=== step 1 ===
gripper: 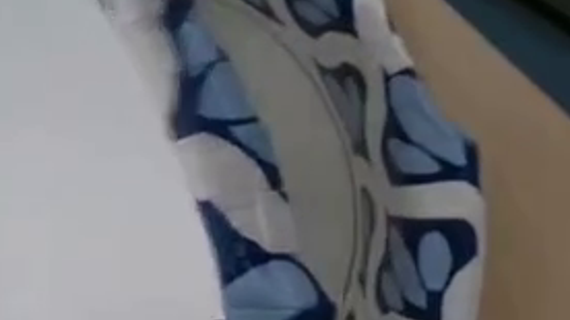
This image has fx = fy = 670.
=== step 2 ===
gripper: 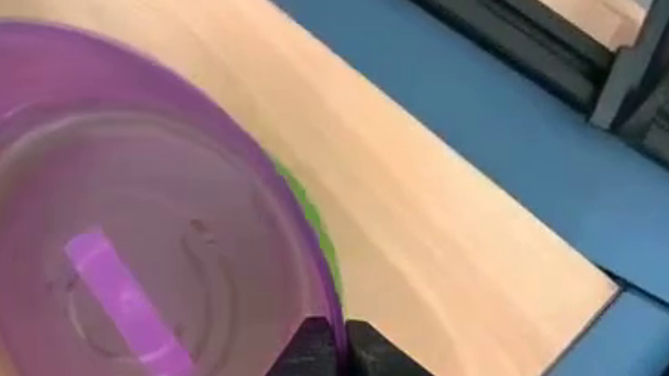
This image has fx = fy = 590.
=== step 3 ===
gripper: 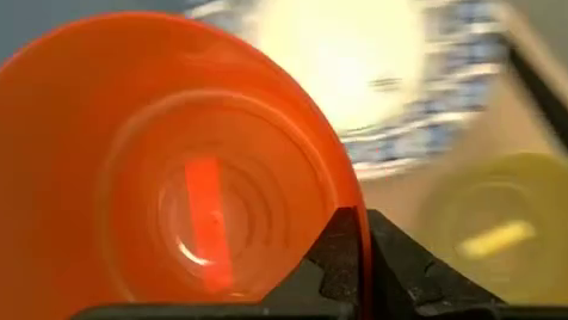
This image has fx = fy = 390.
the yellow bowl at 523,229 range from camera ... 10 inches
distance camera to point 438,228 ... 10 inches
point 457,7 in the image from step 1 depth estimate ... 7 inches
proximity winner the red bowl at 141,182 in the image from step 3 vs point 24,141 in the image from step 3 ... point 24,141 in the image from step 3
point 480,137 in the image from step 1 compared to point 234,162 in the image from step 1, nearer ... point 234,162 in the image from step 1
